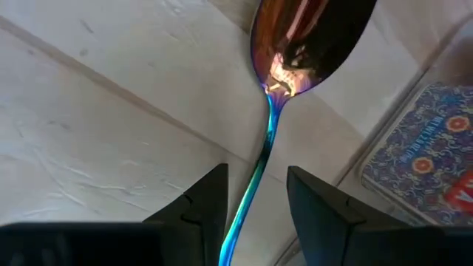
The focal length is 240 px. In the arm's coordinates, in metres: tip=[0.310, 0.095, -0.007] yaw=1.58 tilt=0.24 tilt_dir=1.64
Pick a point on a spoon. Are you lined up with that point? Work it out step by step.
Spoon: at (306, 30)
Spot straight below the gripper: (256, 169)
Error right in the image ≈ 0.016 m
Error up in the image ≈ 0.061 m
Image right, in the arm's axes = (cos(yaw), sin(yaw)) = (cos(1.58), sin(1.58)) = (-0.009, 1.000)
Image up, in the arm's axes = (-sin(yaw), cos(yaw)) = (-1.000, -0.009)
Move = error right × image right + error up × image up = 0.016 × (-0.009, 1.000) + 0.061 × (-1.000, -0.009) = (-0.061, 0.015) m
Goal = tip + move = (0.310, 0.095) + (-0.061, 0.015) = (0.249, 0.110) m
Distance to move = √((-0.061)² + 0.015²) = 0.063 m
Lined up (within 0.02 m)? 0.063 ≥ 0.02, so no
